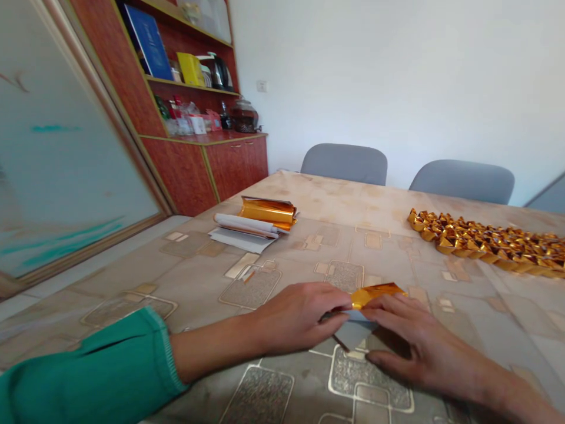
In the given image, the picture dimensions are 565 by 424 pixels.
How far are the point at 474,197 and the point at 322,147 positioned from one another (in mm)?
724

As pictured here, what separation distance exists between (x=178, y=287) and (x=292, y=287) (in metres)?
0.18

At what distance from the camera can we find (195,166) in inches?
52.37

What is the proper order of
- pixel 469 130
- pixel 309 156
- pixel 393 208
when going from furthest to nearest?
pixel 469 130 → pixel 309 156 → pixel 393 208

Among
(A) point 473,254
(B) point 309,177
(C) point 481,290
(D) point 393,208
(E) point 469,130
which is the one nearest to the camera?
(C) point 481,290

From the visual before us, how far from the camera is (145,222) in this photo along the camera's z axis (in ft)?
5.24

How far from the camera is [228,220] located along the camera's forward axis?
0.40 m

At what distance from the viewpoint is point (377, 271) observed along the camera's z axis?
31.5cm

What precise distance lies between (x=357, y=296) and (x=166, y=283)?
0.29 meters

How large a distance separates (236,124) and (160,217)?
3.796 feet

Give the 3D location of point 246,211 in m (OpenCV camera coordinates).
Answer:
(-0.082, -0.002, 0.481)

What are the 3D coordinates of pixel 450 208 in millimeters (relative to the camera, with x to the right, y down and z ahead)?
(590, -16, 537)

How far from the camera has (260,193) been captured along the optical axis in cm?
62.4

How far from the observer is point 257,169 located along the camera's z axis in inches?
69.96

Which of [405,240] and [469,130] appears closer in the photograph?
[405,240]

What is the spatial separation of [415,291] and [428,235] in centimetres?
19.6

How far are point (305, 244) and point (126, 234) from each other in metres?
1.47

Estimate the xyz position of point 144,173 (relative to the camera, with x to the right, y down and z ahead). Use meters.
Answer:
(-0.880, -0.343, 1.477)

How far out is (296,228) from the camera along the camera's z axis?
17.55 inches

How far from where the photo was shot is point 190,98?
144.6cm

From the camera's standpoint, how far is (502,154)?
1.19 metres

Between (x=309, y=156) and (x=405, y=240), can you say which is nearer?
(x=405, y=240)
